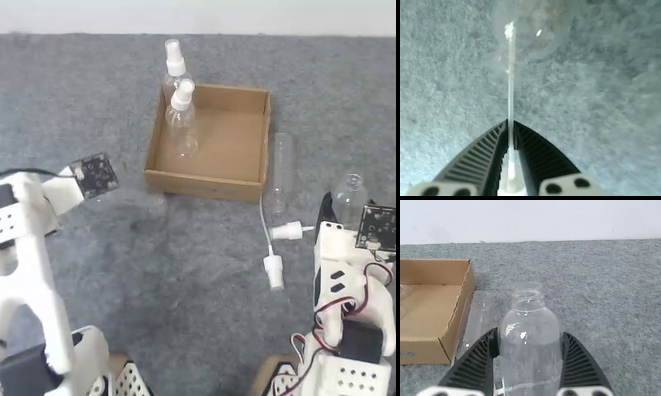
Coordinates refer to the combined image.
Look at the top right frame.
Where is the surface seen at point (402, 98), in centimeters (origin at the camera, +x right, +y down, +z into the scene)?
(-21.1, -0.1, 30.4)

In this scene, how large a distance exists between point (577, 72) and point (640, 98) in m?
0.06

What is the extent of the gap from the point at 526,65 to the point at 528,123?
70mm

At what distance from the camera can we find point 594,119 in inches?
7.36

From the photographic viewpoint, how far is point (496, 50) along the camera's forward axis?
8.04 inches

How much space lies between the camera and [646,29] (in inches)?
5.73

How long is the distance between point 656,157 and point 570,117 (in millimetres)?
88

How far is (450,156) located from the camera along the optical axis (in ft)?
1.01

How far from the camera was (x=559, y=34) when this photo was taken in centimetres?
17.2

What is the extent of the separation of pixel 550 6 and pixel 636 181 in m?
0.19

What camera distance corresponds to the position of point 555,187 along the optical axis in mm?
72

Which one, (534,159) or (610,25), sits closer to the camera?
(534,159)

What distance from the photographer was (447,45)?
0.23 metres

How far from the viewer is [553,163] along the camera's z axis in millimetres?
89

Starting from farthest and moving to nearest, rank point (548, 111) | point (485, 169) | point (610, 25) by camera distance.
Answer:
point (548, 111) > point (610, 25) > point (485, 169)

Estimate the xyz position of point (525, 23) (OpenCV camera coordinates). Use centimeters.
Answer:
(-0.5, -7.4, 18.1)

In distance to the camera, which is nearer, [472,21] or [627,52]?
[627,52]
